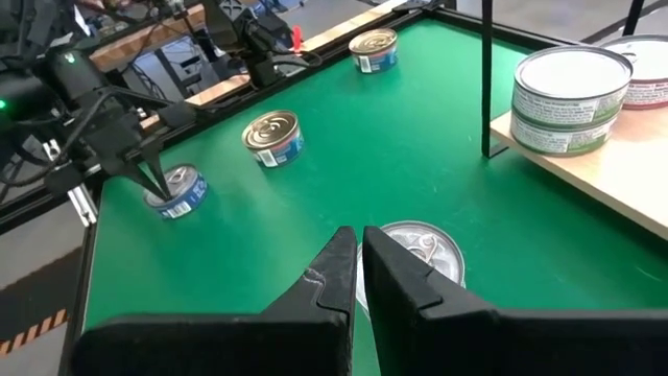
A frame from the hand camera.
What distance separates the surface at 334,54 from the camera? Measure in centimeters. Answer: 68.7 centimeters.
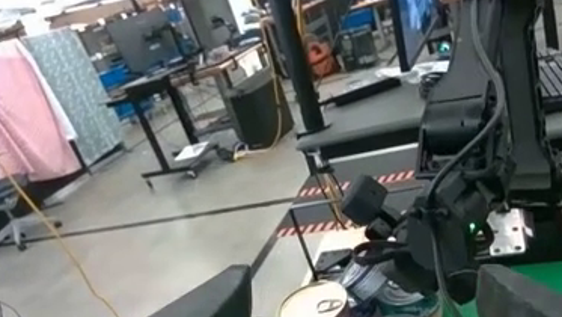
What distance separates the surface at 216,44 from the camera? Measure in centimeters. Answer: 517.7 centimeters.
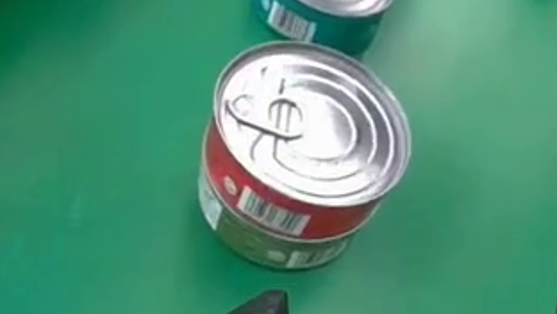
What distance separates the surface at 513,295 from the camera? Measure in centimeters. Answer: 28.9 centimeters.
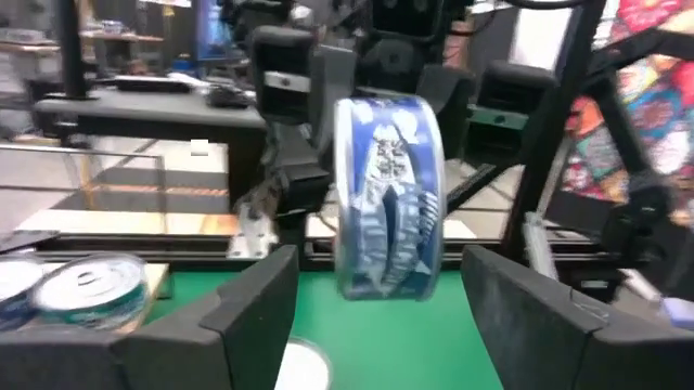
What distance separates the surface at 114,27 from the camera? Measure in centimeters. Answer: 427.8 centimeters.
